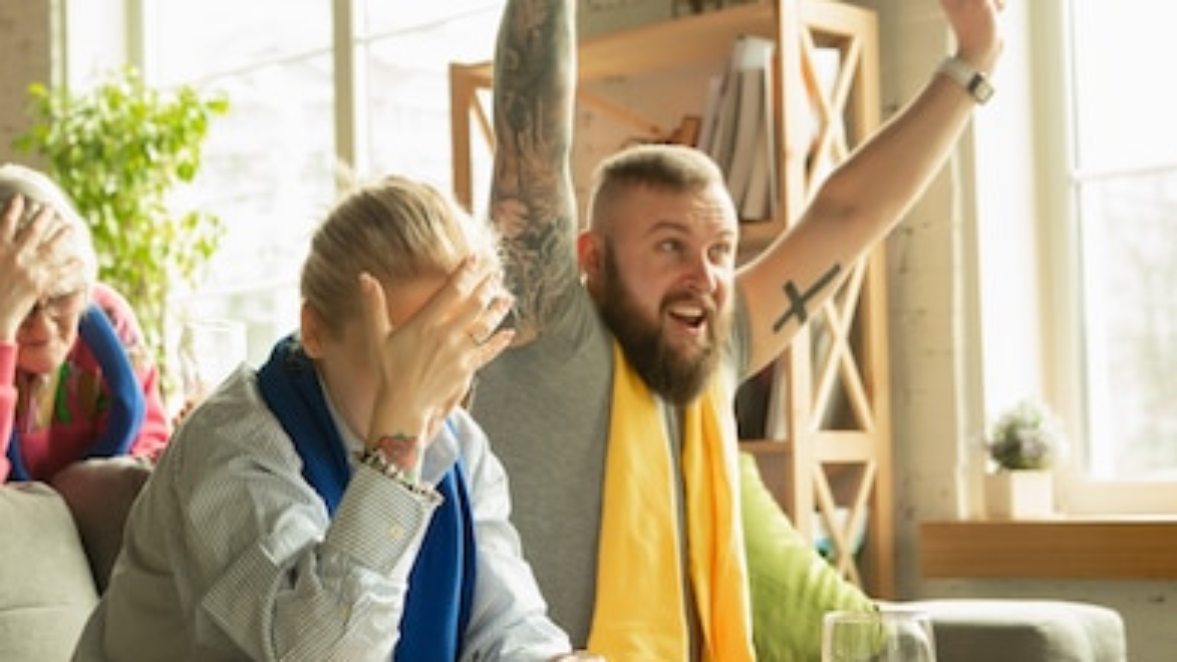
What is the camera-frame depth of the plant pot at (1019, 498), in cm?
383.5
